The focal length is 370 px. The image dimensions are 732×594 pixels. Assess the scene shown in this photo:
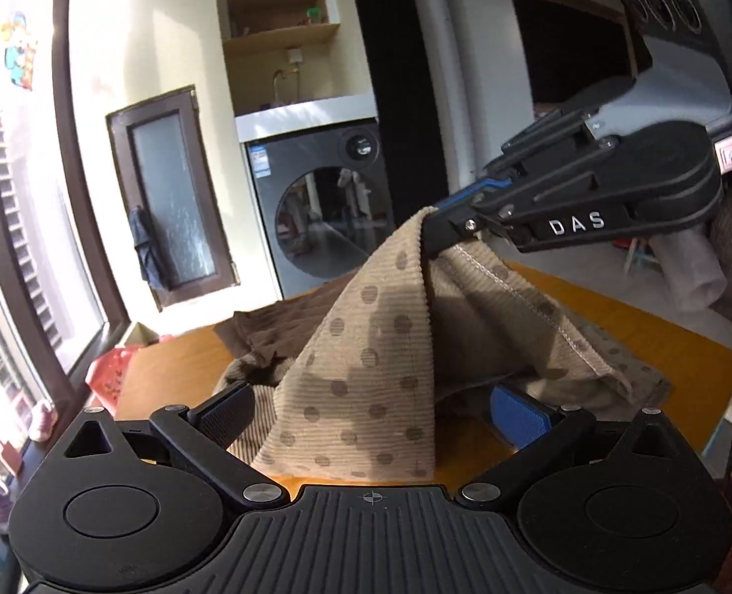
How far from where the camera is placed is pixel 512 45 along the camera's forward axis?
202.6 cm

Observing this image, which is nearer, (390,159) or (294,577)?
(294,577)

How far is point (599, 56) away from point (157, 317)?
382.4 cm

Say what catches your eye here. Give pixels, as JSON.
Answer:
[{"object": "dotted tan garment", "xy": [361, 380]}]

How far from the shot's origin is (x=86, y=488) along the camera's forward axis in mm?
47

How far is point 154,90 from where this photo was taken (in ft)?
4.194

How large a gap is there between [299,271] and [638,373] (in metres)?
1.576

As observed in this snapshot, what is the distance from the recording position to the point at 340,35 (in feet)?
5.714

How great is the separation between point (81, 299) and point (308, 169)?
1.230 metres

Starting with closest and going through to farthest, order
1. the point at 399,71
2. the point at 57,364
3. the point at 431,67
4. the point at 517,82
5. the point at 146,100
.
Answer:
1. the point at 57,364
2. the point at 146,100
3. the point at 399,71
4. the point at 431,67
5. the point at 517,82

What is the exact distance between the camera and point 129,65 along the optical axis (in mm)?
1182

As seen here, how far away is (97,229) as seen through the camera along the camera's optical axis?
1395 mm

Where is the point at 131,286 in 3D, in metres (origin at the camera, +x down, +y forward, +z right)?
(-0.050, 1.536, -1.132)

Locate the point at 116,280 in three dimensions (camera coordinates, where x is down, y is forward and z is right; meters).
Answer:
(-0.079, 1.502, -1.206)

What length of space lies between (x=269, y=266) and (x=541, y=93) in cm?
228.3

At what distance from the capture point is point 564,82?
224.8cm

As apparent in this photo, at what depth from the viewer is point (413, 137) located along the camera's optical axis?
1.685m

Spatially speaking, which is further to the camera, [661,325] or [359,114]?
[359,114]
